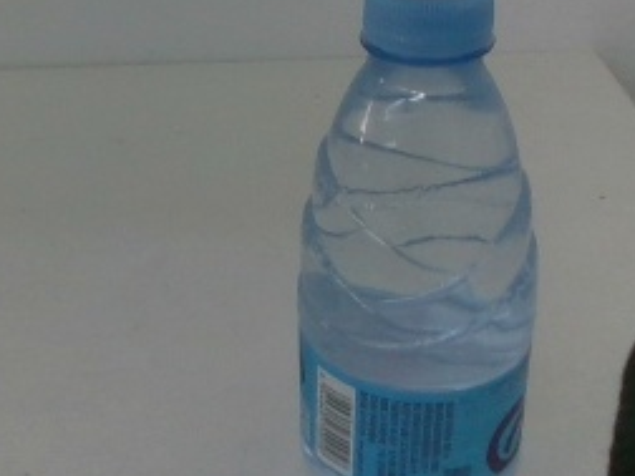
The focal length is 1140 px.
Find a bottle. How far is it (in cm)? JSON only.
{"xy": [417, 288], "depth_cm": 28.1}
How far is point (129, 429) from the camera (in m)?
0.374
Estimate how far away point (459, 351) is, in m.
0.287
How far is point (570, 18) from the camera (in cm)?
62.8
